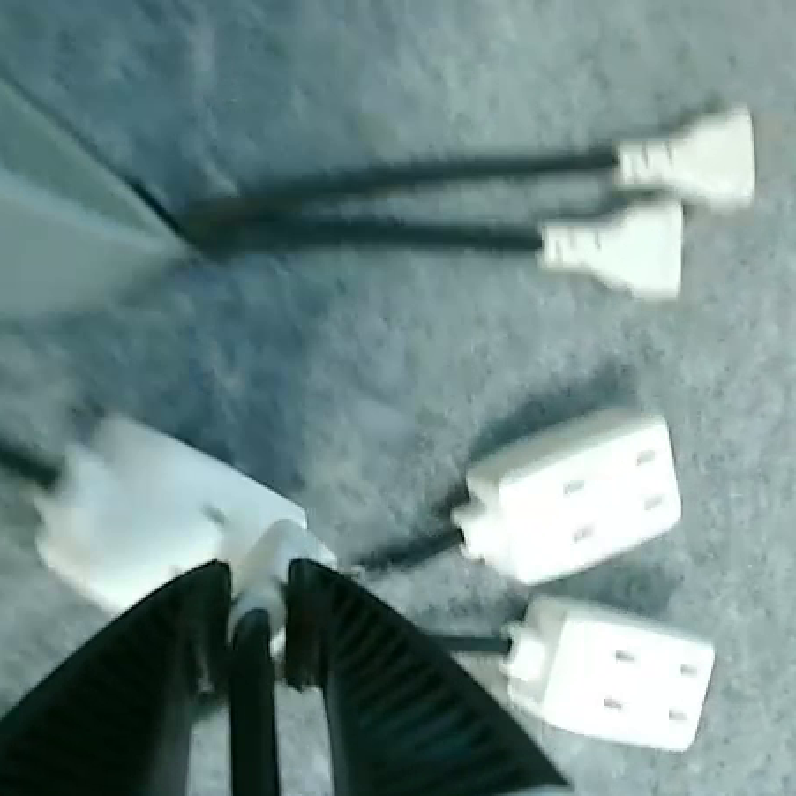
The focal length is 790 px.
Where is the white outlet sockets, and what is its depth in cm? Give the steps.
Location: (565, 495)
Edges: (463, 539), (673, 455)
Size in the image = √((673 - 463)² + (539 - 455)²) = 226 px
Real size ≈ 5.6 cm
Depth = focal length · real size / size in the image = 790 · 5.6 / 226 = 19.6 cm
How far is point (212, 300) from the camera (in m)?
0.167
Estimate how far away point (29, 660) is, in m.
0.166
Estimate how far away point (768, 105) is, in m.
0.202
